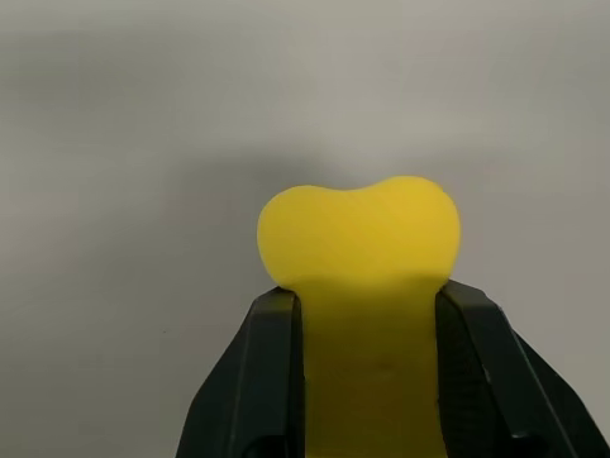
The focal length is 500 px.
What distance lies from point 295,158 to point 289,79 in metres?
0.027

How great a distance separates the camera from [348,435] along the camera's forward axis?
0.280 feet

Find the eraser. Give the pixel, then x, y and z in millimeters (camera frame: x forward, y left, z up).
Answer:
(360, 241), at (89, -10, -2)

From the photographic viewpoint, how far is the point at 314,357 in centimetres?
8.7

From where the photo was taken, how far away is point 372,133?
0.502ft

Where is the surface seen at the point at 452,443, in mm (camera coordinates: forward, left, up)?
(76, -23, -34)

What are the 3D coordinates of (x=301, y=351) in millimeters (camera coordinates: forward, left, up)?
(80, 0, -20)

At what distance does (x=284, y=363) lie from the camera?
68mm

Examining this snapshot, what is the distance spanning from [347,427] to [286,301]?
25 millimetres

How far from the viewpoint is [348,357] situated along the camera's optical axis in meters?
0.087

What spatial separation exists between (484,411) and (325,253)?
3.7cm

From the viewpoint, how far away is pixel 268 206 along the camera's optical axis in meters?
0.090

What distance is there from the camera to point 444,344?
82mm

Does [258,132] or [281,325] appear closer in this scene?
[281,325]

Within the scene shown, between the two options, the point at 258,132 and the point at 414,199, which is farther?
the point at 258,132

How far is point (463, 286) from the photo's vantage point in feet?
0.287

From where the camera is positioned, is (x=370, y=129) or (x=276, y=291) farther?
(x=370, y=129)
